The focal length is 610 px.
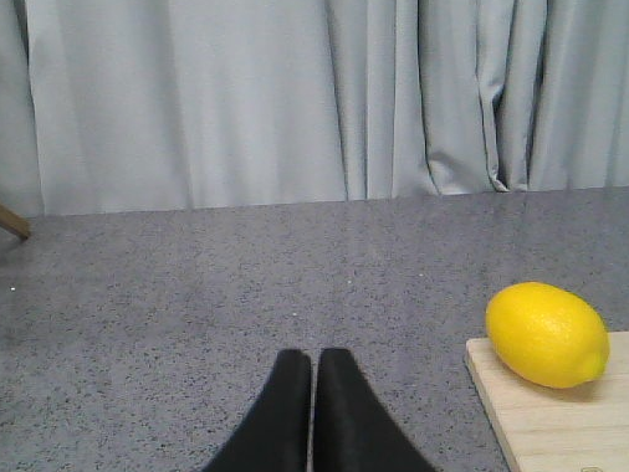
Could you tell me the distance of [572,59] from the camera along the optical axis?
71.8cm

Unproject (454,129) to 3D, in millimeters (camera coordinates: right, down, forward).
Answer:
(171, -130, 746)

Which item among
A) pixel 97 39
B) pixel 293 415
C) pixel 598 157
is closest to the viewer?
pixel 293 415

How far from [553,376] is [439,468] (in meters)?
0.095

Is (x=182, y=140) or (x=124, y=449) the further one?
(x=182, y=140)

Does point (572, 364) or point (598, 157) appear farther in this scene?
point (598, 157)

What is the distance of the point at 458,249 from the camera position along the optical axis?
25.88 inches

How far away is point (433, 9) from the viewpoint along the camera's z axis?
0.688 meters

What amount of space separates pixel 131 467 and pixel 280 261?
0.285 meters

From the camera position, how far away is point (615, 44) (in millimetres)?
748

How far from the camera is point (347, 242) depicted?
68.2 centimetres

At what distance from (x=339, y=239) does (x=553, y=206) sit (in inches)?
10.66

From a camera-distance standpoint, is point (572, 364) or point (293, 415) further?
point (572, 364)

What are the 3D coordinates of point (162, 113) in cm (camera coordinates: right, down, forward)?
(-18.1, -14.5, 72.5)

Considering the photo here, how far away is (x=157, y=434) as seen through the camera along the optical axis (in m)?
0.432

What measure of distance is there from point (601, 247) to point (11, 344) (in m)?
0.578

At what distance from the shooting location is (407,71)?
70.8cm

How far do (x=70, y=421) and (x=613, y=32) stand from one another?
0.721 m

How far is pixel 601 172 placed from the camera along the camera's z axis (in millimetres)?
806

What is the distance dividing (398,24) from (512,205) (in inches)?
10.23

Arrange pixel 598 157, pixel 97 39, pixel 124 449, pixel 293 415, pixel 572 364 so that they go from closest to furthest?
1. pixel 293 415
2. pixel 572 364
3. pixel 124 449
4. pixel 97 39
5. pixel 598 157

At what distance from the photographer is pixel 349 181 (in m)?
0.791

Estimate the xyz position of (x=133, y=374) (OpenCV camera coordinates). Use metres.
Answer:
(-0.143, 0.110, 0.491)
